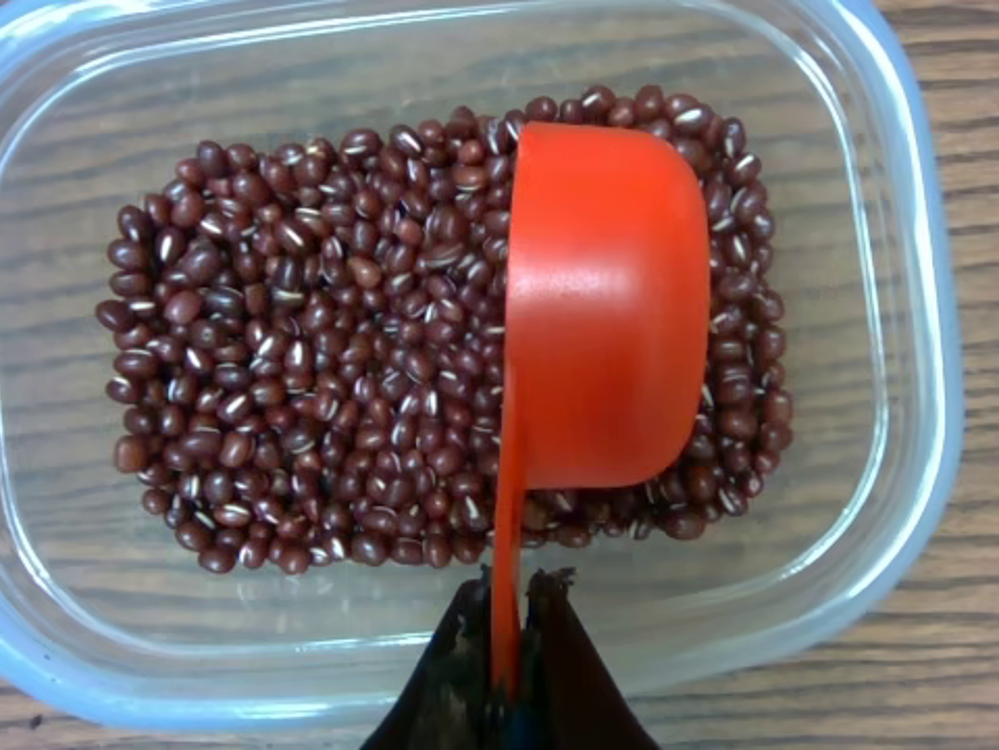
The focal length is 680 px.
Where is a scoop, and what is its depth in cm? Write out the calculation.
Location: (608, 221)
Opposite edges: (503, 404), (694, 414)
Size in pixels = √((694 − 503)² + (414 − 404)²) = 191 px
True size ≈ 2.8 cm
Distance from the camera = focal length × true size / size in pixels = 680 × 2.8 / 191 = 10.0 cm
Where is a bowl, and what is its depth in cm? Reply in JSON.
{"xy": [78, 92], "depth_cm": 17.3}
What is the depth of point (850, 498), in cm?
17.1
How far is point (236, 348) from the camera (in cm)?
14.0
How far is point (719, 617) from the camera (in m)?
0.17
